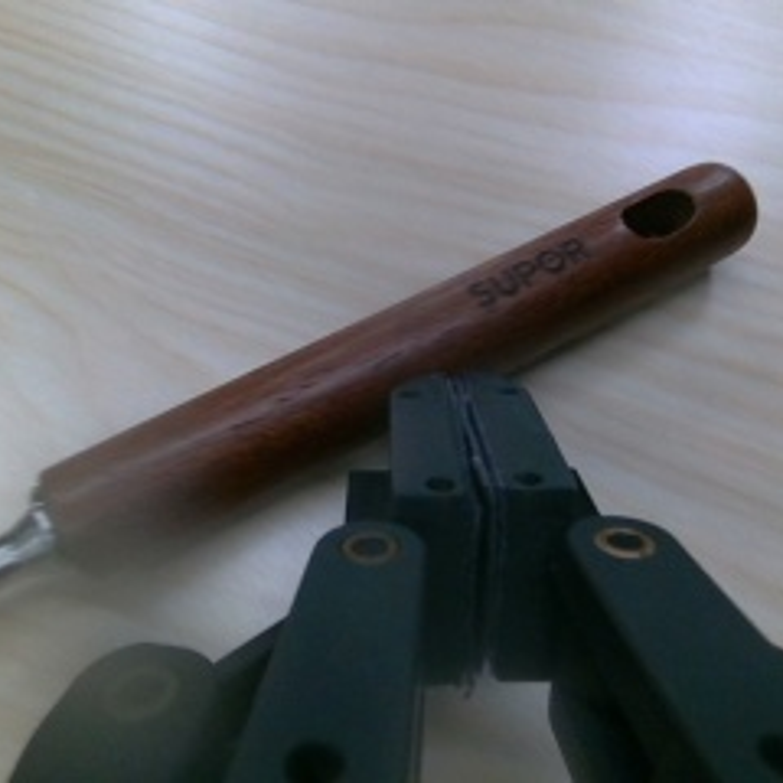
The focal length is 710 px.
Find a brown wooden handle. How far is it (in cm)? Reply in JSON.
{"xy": [197, 458], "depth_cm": 8.7}
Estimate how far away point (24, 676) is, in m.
0.10
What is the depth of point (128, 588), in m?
0.10
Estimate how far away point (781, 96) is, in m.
0.16
